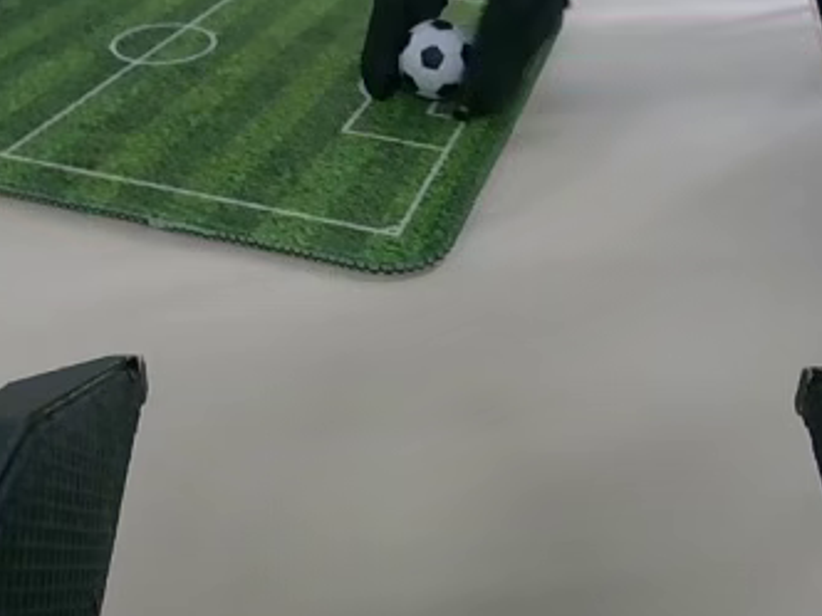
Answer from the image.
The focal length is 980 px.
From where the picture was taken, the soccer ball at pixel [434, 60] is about 28 cm away.
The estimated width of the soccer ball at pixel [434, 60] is 2 cm.
